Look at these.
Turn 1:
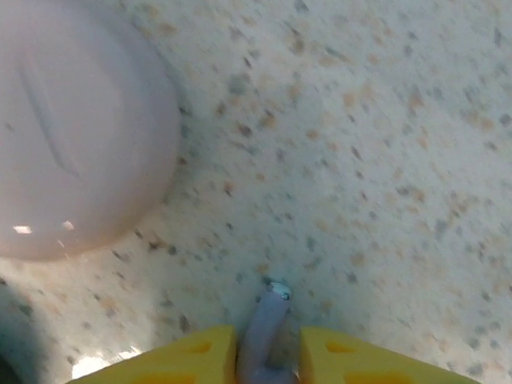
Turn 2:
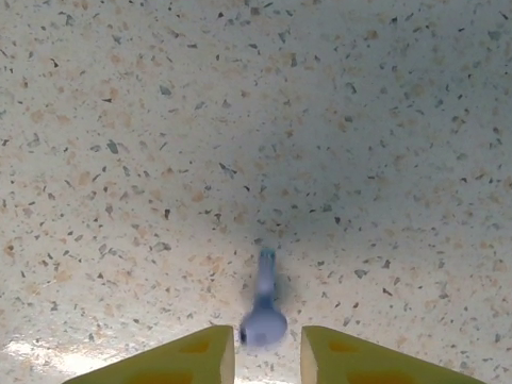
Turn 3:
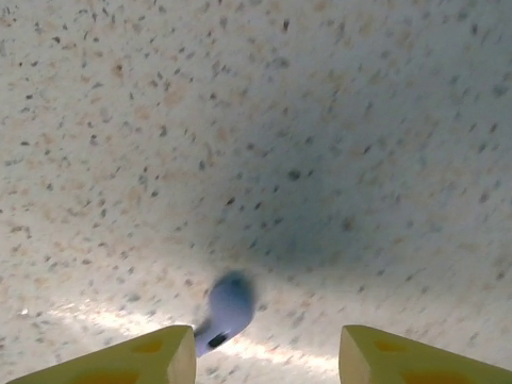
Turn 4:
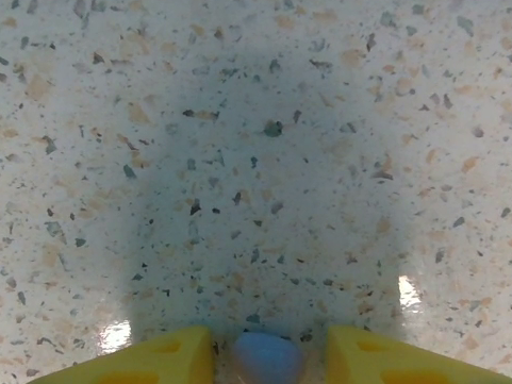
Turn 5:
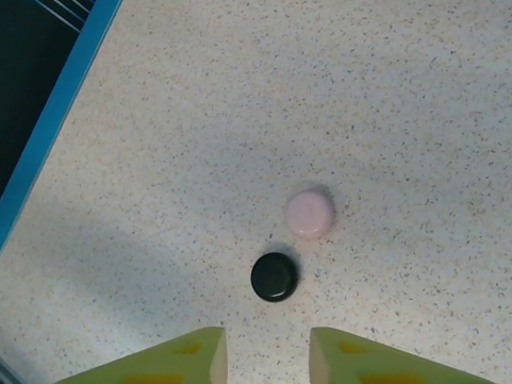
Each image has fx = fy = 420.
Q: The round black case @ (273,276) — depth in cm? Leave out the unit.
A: 40.7
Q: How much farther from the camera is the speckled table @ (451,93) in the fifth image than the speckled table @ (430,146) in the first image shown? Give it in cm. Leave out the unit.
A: 30.8
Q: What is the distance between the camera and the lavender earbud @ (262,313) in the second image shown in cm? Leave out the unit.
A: 13.8
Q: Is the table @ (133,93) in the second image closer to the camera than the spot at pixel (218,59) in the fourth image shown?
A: No.
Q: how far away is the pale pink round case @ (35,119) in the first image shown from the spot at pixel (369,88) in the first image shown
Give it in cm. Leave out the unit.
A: 6.4
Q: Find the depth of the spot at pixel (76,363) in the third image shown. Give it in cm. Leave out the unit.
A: 7.3
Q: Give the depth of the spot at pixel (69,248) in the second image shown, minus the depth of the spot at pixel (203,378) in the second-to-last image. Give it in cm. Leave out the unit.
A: 6.3
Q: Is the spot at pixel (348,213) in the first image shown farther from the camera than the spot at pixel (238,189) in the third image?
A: No.
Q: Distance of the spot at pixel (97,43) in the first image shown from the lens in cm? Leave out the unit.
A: 6.9
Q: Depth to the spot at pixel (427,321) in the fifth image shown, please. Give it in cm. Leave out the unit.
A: 35.7
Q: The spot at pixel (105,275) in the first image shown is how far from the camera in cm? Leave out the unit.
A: 9.2
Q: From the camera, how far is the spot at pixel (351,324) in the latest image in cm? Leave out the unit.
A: 38.3
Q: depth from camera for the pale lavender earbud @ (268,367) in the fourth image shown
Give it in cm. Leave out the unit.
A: 8.6
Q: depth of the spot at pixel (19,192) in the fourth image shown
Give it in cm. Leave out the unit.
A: 8.7
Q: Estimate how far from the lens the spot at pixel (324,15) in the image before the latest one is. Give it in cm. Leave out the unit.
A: 7.9
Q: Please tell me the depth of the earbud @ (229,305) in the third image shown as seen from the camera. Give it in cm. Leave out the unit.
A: 14.0
